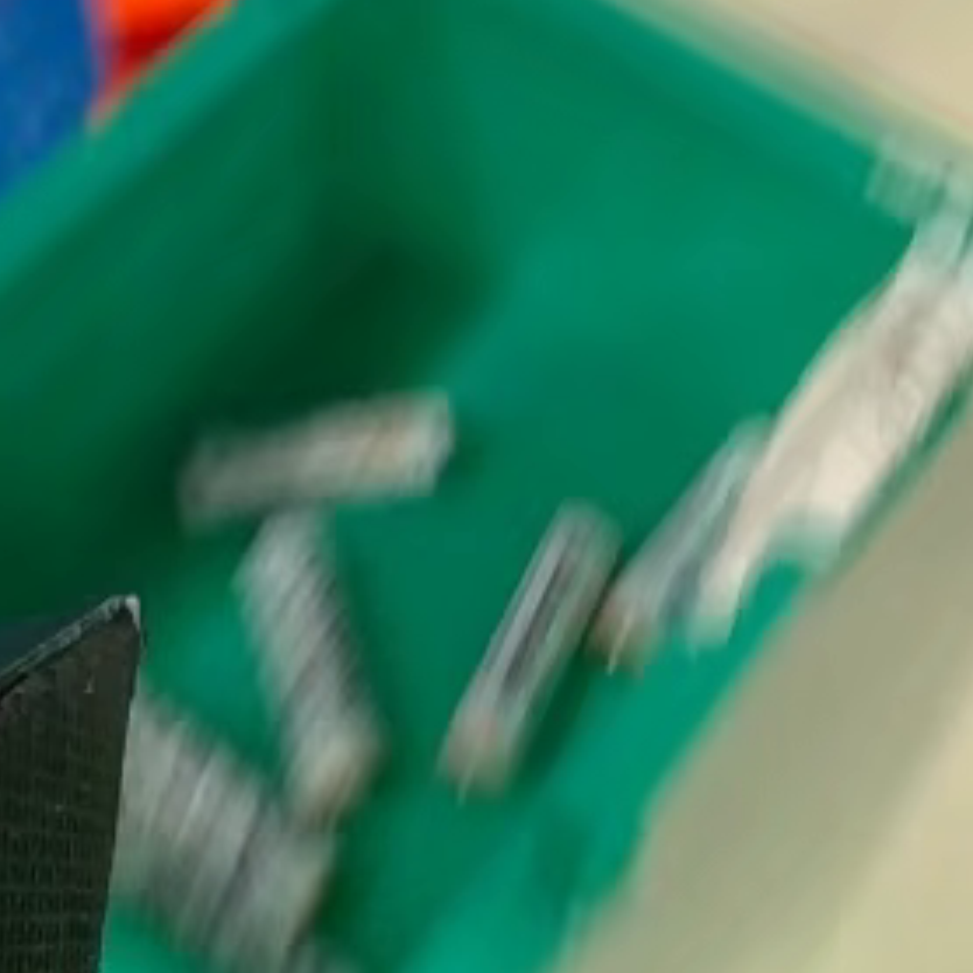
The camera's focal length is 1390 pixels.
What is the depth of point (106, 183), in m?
0.207
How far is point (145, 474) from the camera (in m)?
0.255
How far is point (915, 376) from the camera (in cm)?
20.9
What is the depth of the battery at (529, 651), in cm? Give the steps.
Actual size ≈ 5.5 cm
Opposite edges: (460, 787), (600, 513)
Apparent size = √((600 - 460)² + (787 - 513)²) = 308 px
Distance from the camera = focal length × actual size / apparent size = 1390 × 5.5 / 308 = 24.8 cm
